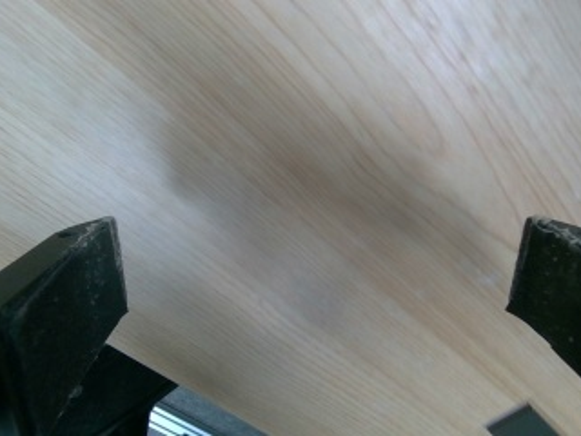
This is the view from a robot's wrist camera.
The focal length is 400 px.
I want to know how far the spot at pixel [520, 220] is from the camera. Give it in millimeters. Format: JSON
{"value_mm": 121}

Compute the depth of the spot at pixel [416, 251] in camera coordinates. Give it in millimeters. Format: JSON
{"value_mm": 125}

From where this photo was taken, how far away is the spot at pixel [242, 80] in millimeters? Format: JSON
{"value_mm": 103}

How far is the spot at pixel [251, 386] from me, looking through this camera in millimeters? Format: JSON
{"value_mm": 150}

